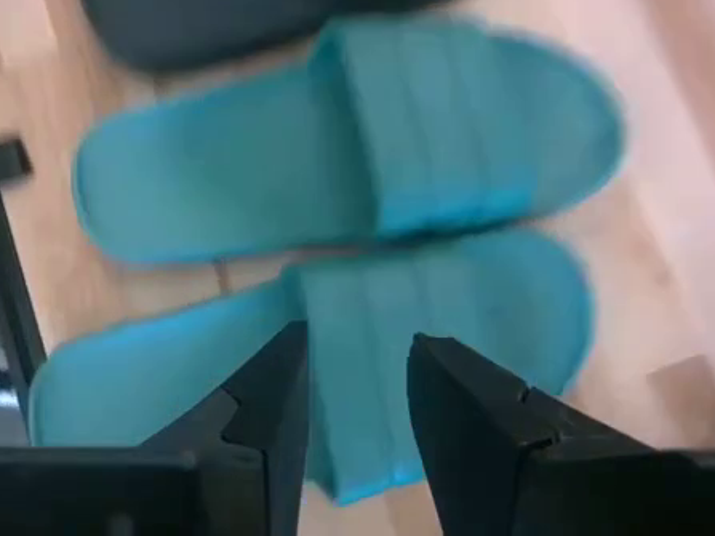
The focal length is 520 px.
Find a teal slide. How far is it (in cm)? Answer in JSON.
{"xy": [440, 128], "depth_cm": 22.0}
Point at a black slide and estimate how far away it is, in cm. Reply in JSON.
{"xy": [184, 15], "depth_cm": 26.3}
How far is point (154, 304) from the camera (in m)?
0.281
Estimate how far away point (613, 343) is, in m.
0.270
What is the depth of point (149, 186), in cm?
25.0
